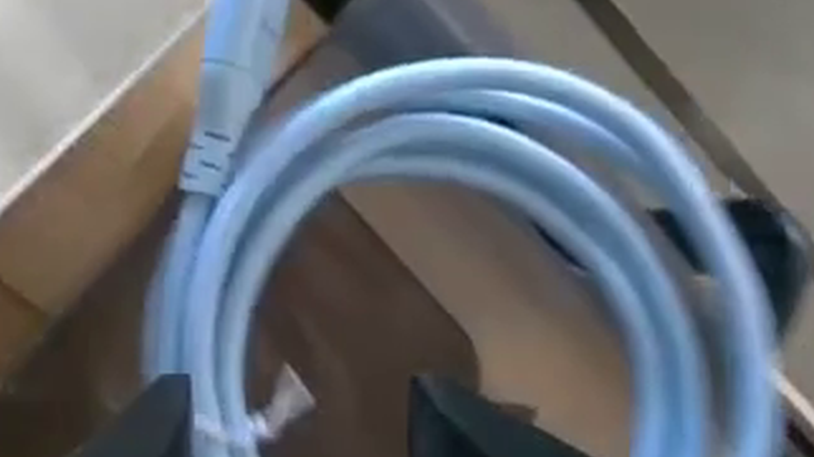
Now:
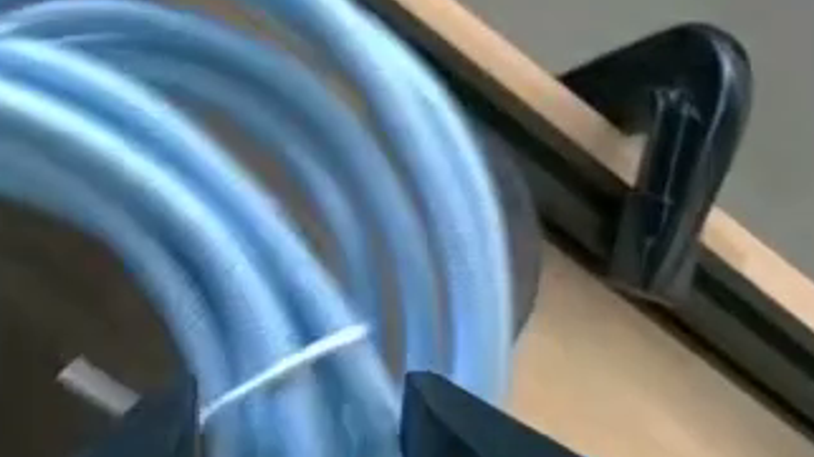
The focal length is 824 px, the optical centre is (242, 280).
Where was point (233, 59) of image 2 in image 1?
[602, 229]
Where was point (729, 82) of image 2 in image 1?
[794, 246]
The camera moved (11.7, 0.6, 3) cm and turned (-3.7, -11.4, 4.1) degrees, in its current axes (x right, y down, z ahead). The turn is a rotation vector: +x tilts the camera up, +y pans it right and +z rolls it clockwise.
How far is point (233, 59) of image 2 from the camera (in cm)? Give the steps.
Match in image 1: (602, 229)
Lens distortion: small
With the camera's turn undone = (602, 229) rotated by (3.7, 11.4, -4.1) degrees = (815, 131)
Disparity in x = 815 - 233 = 582 px
Pixels from centre = 815 - 242 = 573 px
Depth = (focal length * move right - pixels from centre * move ahead) / disparity = (824 * 11.7 - 573 * 3) / 582 = (9640.8 - 1719) / 582 = 7921.8 / 582 = 13.6 cm
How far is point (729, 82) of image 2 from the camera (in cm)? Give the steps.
Match in image 1: (794, 246)
Lens distortion: small
With the camera's turn undone = (794, 246) rotated by (3.7, 11.4, -4.1) degrees = (1071, 128)
Disparity in x = 1071 - 729 = 342 px
Pixels from centre = 1071 - 242 = 829 px
Depth = (focal length * move right - pixels from centre * move ahead) / disparity = (824 * 11.7 - 829 * 3) / 342 = (9640.8 - 2487) / 342 = 7153.8 / 342 = 20.9 cm
